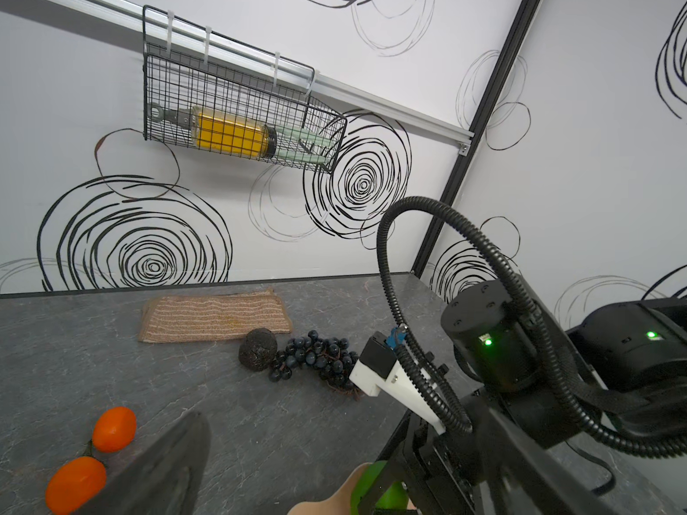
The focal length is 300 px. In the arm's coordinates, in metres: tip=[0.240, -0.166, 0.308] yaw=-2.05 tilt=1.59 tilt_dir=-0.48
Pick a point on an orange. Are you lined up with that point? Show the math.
Orange: at (114, 429)
Going straight down, the gripper lands: below the image
Error right in the image ~ -0.178 m
Error up in the image ~ 0.156 m
Image right, in the arm's axes = (cos(yaw), sin(yaw)) = (cos(-2.05), sin(-2.05)) = (-0.461, -0.887)
Image up, in the arm's axes = (-sin(yaw), cos(yaw)) = (0.887, -0.461)
Move = error right * image right + error up * image up = -0.178 * (-0.461, -0.887) + 0.156 * (0.887, -0.461) = (0.220, 0.086) m
Goal = tip + move = (0.240, -0.166) + (0.220, 0.086) = (0.460, -0.080) m
Length of the move = sqrt(0.220**2 + 0.086**2) = 0.236 m
Lined up (within 0.02 m)? 0.236 >= 0.02, so no
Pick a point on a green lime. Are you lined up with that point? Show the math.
Green lime: at (393, 495)
Going straight down, the gripper lands: below the image
Error right in the image ~ 0.101 m
Error up in the image ~ 0.086 m
Image right, in the arm's axes = (cos(yaw), sin(yaw)) = (cos(-2.05), sin(-2.05)) = (-0.461, -0.887)
Image up, in the arm's axes = (-sin(yaw), cos(yaw)) = (0.887, -0.461)
Move = error right * image right + error up * image up = 0.101 * (-0.461, -0.887) + 0.086 * (0.887, -0.461) = (0.030, -0.129) m
Goal = tip + move = (0.240, -0.166) + (0.030, -0.129) = (0.270, -0.295) m
Length of the move = sqrt(0.030**2 + (-0.129)**2) = 0.132 m
Lined up (within 0.02 m)? 0.132 >= 0.02, so no
